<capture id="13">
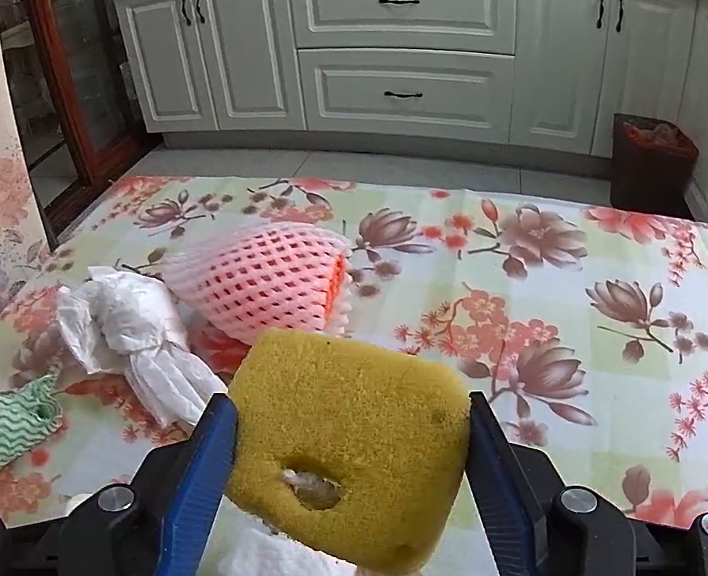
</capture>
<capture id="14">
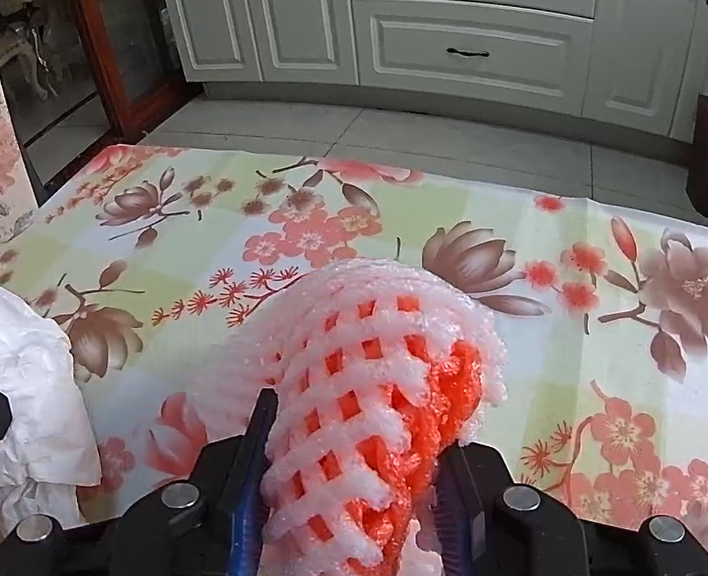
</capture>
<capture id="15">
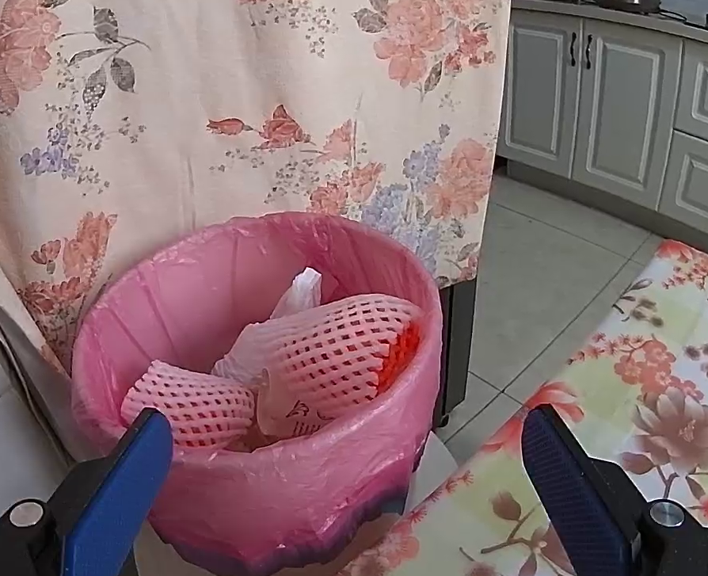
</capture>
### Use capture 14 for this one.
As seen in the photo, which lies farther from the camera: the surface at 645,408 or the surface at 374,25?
the surface at 374,25

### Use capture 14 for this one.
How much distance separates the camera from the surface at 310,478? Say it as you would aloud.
nine centimetres

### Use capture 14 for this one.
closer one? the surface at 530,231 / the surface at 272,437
the surface at 272,437

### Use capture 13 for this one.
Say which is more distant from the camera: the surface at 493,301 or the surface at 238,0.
the surface at 238,0

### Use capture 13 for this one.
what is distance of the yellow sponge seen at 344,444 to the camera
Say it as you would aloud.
eleven centimetres

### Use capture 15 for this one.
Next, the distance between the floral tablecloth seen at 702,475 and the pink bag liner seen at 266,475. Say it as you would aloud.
twenty-seven centimetres

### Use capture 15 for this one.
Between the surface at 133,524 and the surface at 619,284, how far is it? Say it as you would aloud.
one hundred fifty-seven centimetres

